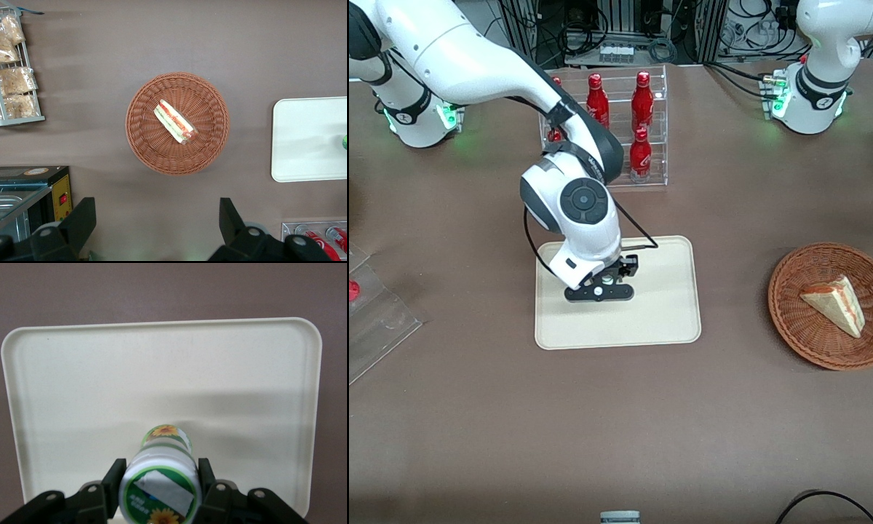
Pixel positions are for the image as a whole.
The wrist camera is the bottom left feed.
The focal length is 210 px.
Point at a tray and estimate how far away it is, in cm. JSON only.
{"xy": [81, 371], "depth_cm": 26.8}
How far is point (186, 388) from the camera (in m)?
0.266
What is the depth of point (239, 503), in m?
0.099
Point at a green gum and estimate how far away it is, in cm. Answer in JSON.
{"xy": [160, 491], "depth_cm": 12.6}
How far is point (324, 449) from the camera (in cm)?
27.1
